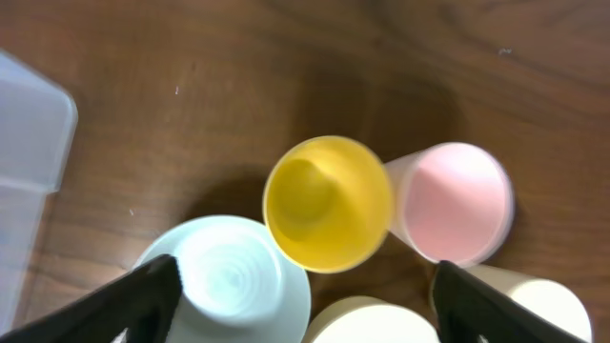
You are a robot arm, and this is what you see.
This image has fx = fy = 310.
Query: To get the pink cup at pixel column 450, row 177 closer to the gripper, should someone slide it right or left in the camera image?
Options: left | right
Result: left
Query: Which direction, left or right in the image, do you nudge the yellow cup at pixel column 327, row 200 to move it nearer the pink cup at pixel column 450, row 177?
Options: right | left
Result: right
